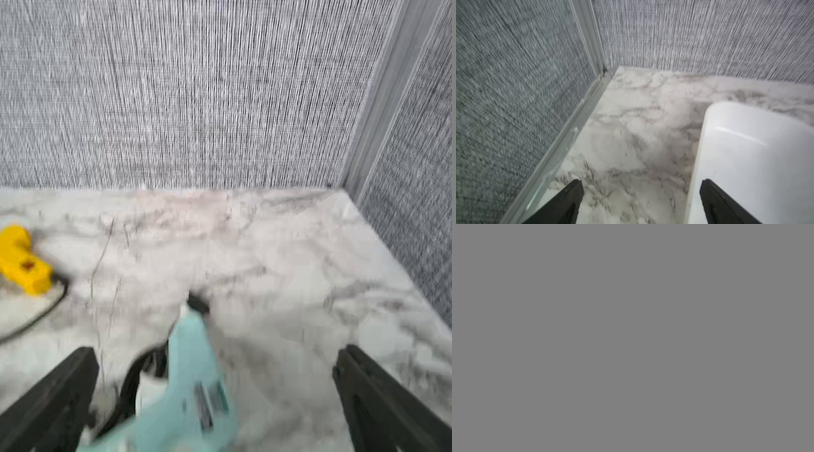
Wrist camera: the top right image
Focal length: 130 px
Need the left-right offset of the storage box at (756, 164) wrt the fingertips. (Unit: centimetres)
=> 21 centimetres to the right.
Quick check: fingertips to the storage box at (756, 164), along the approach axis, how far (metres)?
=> The storage box at (756, 164): 0.10 metres.
